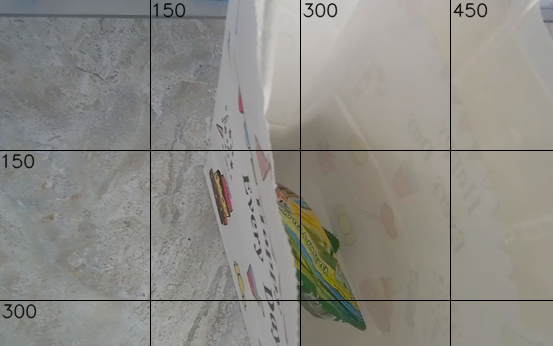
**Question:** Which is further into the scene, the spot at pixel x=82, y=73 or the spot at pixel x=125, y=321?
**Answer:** spot at pixel x=82, y=73

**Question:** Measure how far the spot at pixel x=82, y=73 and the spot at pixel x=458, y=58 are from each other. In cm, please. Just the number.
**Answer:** 35.9

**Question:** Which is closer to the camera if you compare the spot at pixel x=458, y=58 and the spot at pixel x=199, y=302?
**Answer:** spot at pixel x=458, y=58

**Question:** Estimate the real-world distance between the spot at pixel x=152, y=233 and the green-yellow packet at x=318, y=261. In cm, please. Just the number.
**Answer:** 15.7

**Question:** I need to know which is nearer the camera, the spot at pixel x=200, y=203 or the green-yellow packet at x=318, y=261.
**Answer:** green-yellow packet at x=318, y=261

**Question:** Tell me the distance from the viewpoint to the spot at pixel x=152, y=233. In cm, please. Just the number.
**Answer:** 34.4

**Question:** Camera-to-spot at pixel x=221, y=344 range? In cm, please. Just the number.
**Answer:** 32.4

